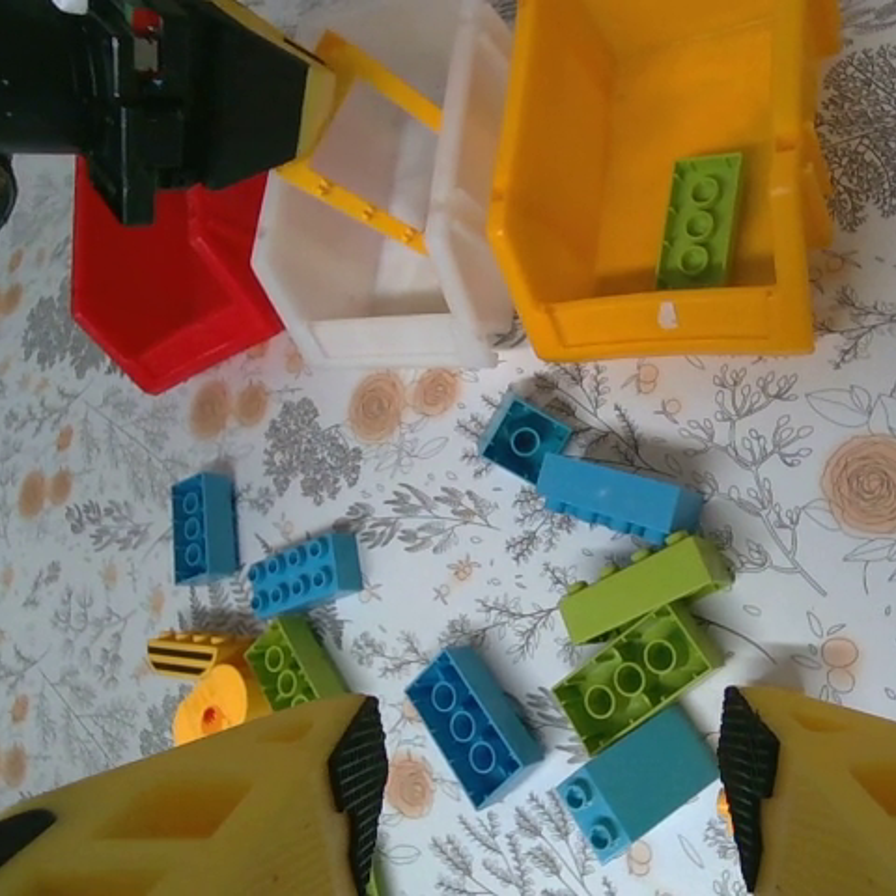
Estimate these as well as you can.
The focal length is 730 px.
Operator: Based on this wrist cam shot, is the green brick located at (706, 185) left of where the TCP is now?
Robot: no
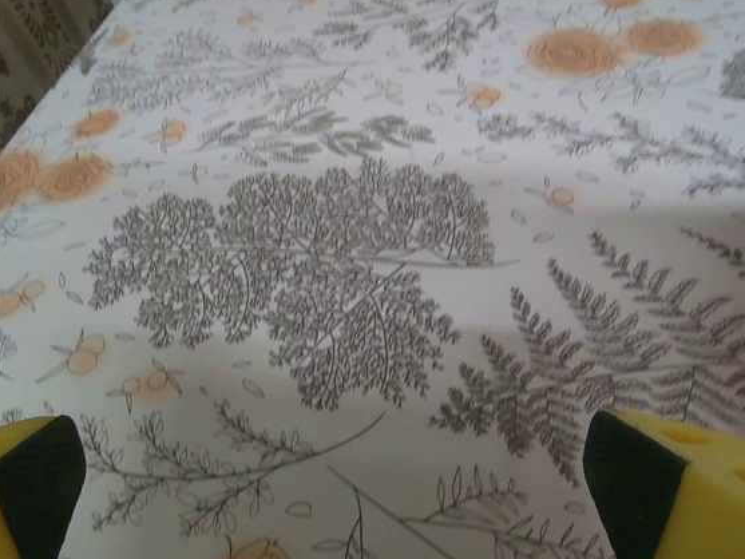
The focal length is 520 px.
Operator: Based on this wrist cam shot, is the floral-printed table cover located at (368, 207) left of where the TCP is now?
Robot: no
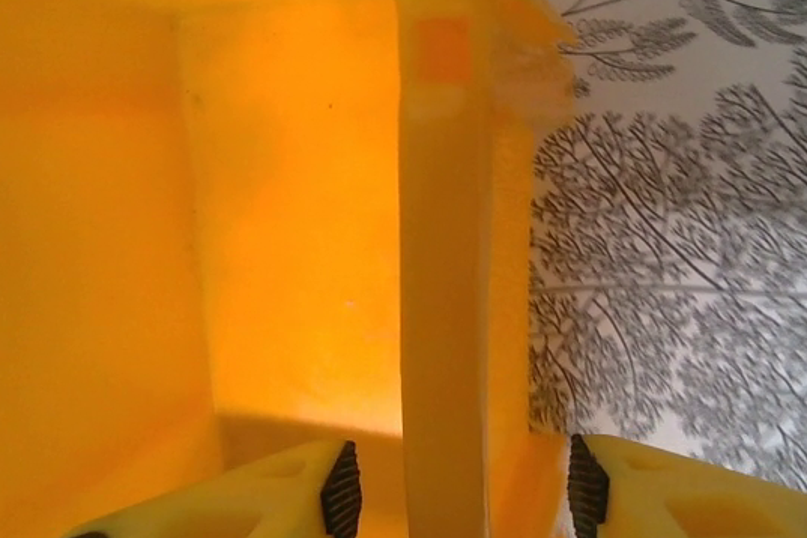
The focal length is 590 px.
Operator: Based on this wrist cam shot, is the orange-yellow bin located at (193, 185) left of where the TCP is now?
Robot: yes
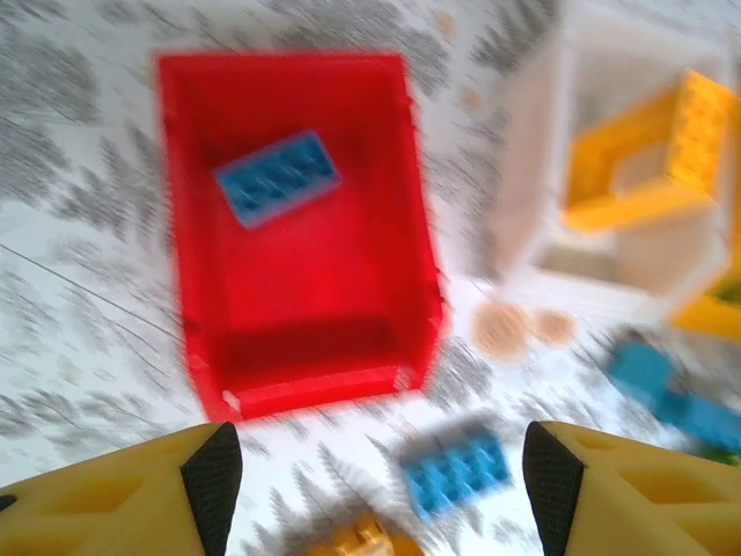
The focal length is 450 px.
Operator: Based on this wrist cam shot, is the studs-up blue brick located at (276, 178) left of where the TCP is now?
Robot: yes
